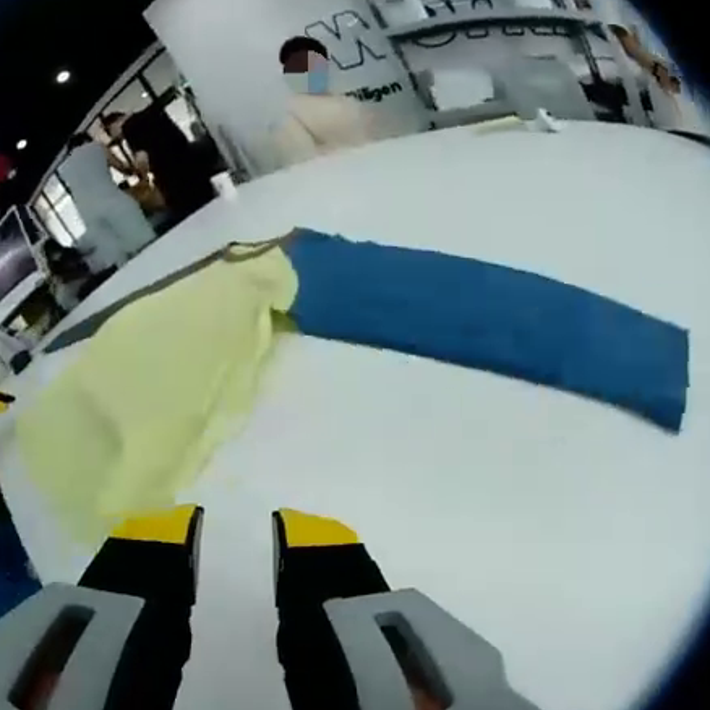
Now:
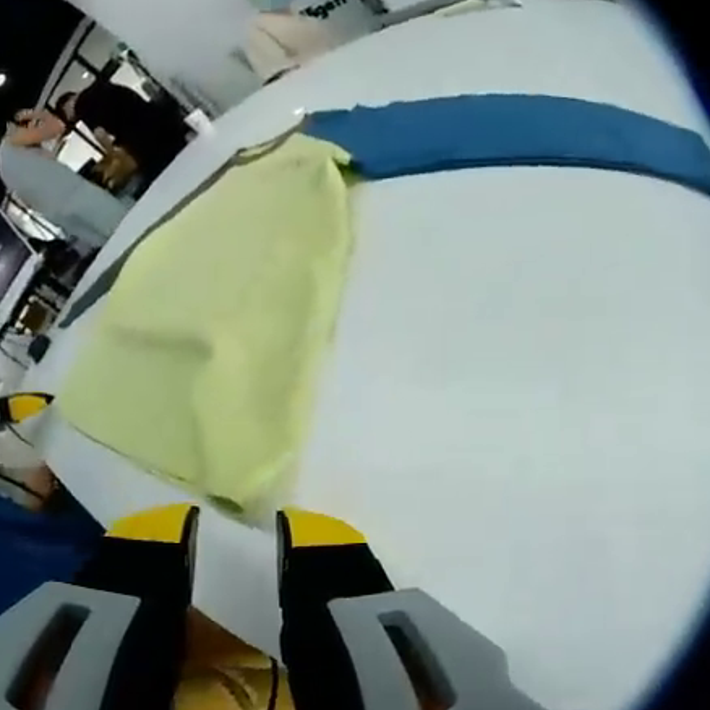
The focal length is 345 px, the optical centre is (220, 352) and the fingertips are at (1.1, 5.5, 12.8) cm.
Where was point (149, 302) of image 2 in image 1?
[106, 369]
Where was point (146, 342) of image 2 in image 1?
[90, 409]
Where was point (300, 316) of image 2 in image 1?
[181, 450]
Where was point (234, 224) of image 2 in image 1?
[187, 329]
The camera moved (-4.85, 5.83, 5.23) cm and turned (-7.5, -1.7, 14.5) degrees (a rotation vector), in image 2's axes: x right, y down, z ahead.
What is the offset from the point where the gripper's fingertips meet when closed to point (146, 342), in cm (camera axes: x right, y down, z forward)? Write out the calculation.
Same point in image 1: (90, 409)
Lens distortion: too large to triangulate
Depth by eye: about 30.4 cm
Right of the camera = (x - centre x) * depth / focal length = (146 - 220) * 30.4 / 345 = -6.5 cm
Down from the camera = (y - centre y) * depth / focal length = (342 - 352) * 30.4 / 345 = -0.9 cm
Offset = (right, down, depth) - fingertips = (-6.5, -0.9, 30.4) - (1.1, 5.5, 12.8) = (-7.6, -6.4, 17.6) cm
Between the fingers? no
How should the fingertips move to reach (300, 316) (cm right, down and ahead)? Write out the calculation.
Same point in image 1: (181, 450)
Lens distortion: small
Without the rotation = (181, 450) rotated by (7.5, 1.7, -14.5) degrees = (212, 408)
Shift in y = 408 - 316 = 92 px
Pixels from centre = 408 - 352 = 56 px
Depth = (focal length * move down - pixels from centre * move ahead) / shift = (345 * 5.83 - 56 * 5.23) / 92 = (2011.35 - 292.88) / 92 = 1718.47 / 92 = 18.7 cm
Right of the camera: about 4.5 cm
Down from the camera: about -2.0 cm
Offset = (right, down, depth) - fingertips = (4.5, -2.0, 18.7) - (1.1, 5.5, 12.8) = (3.4, -7.5, 5.9) cm
Between the fingers? no
